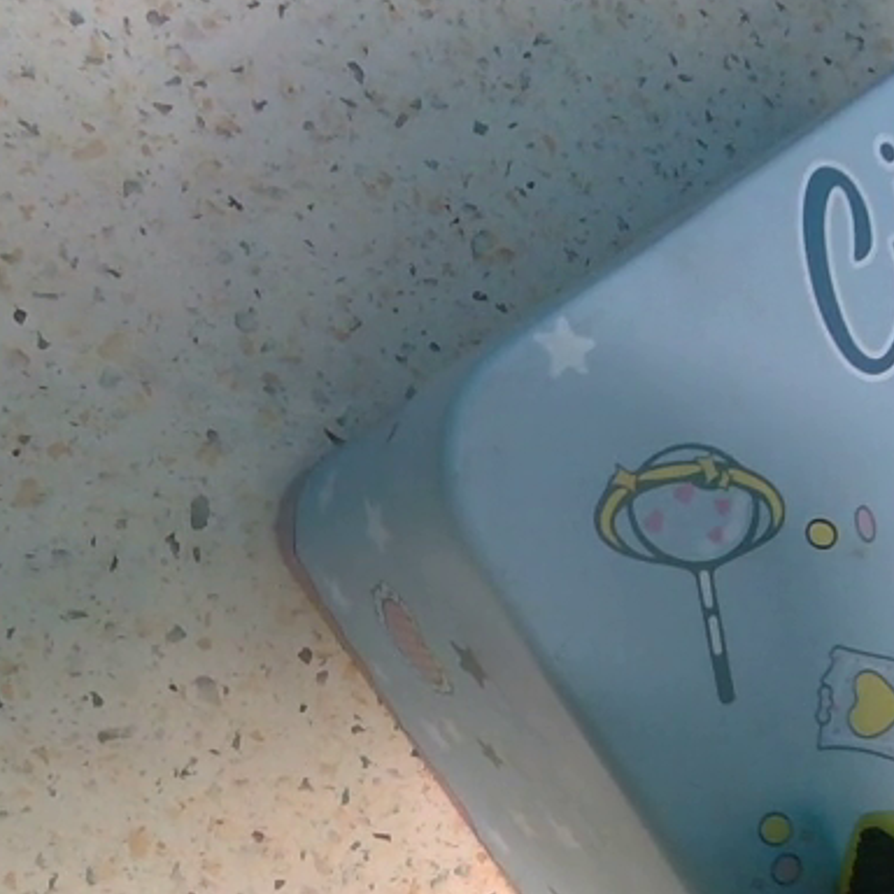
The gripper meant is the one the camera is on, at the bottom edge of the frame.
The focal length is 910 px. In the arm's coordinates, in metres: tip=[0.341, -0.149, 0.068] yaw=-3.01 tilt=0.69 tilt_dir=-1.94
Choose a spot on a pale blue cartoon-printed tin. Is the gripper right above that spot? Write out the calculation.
Pale blue cartoon-printed tin: at (734, 562)
Spot straight below the gripper: (256, 775)
Offset right in the image ≈ 0.030 m
Offset up in the image ≈ 0.030 m
Image right, in the arm's axes = (cos(yaw), sin(yaw)) = (cos(-3.01), sin(-3.01)) = (-0.991, -0.131)
Image up, in the arm's axes = (-sin(yaw), cos(yaw)) = (0.131, -0.991)
Move = offset right * image right + offset up * image up = 0.030 * (-0.991, -0.131) + 0.030 * (0.131, -0.991) = (-0.026, -0.034) m
Target = tip + move = (0.341, -0.149) + (-0.026, -0.034) = (0.315, -0.183) m
Length of the move = sqrt((-0.026)^2 + (-0.034)^2) = 0.043 m
Lined up (within 0.02 m)? 0.043 >= 0.02, so no
